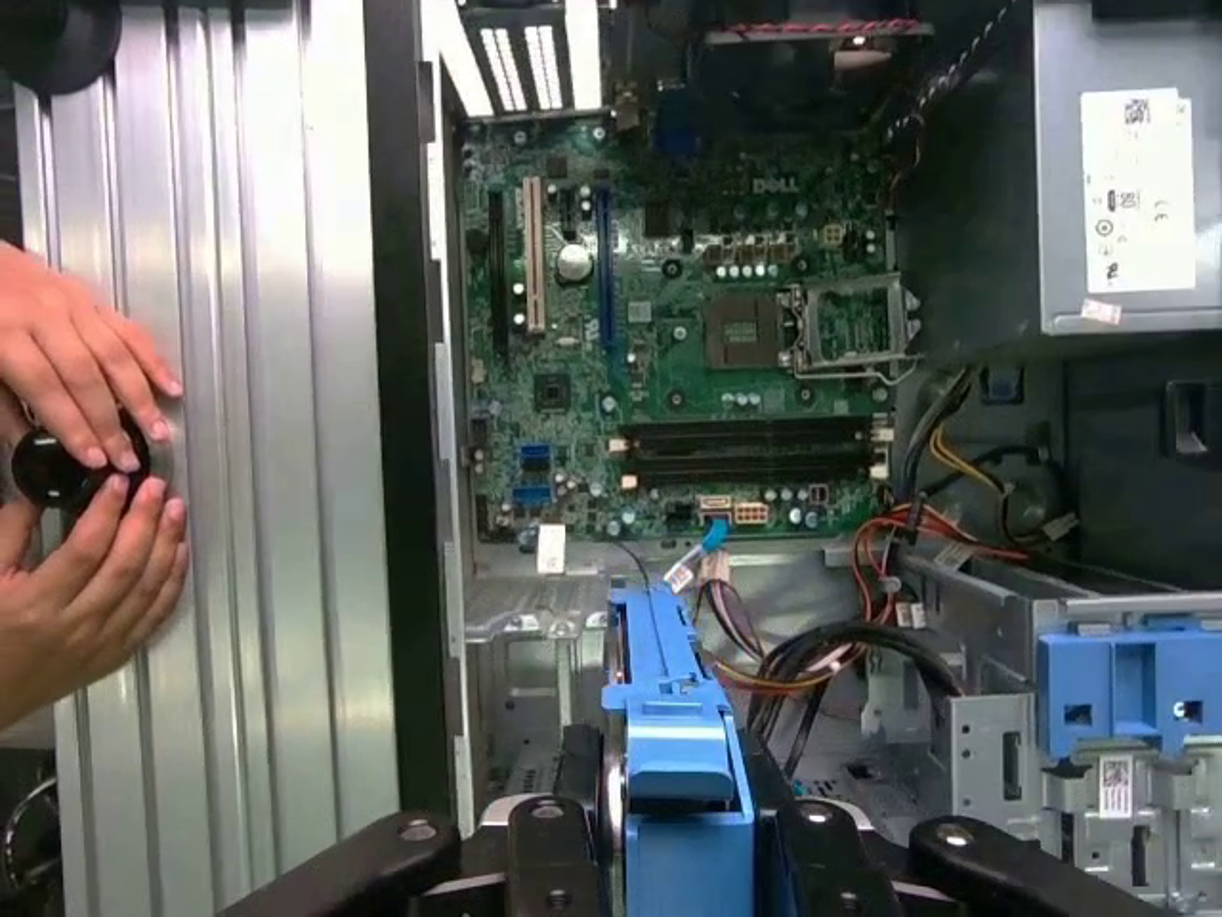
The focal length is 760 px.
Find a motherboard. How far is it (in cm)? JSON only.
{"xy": [690, 323], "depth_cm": 43.9}
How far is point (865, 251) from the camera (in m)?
0.431
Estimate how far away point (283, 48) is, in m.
0.446
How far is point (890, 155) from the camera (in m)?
0.430
